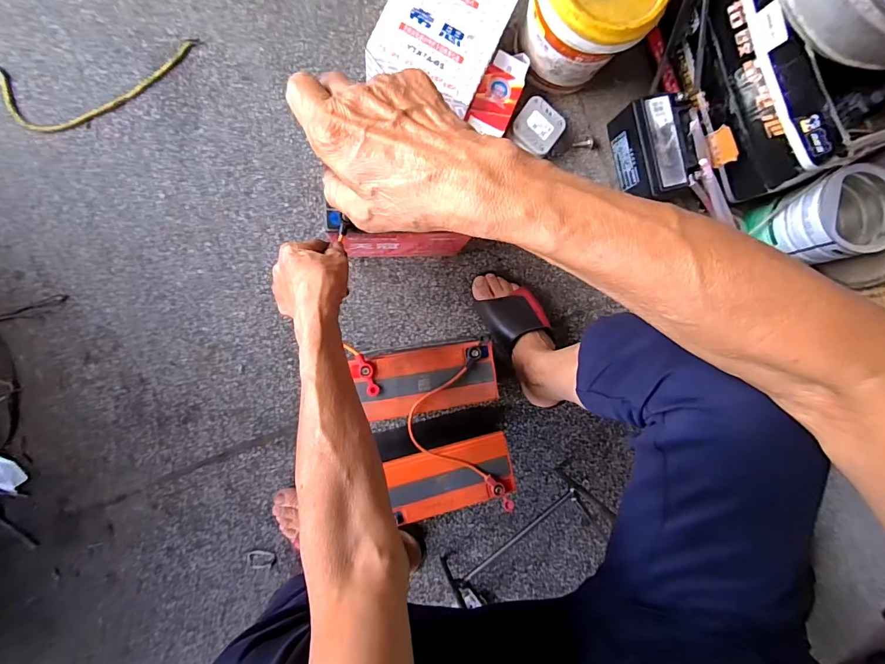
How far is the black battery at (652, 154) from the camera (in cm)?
66.9
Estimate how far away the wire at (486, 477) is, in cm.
49.5
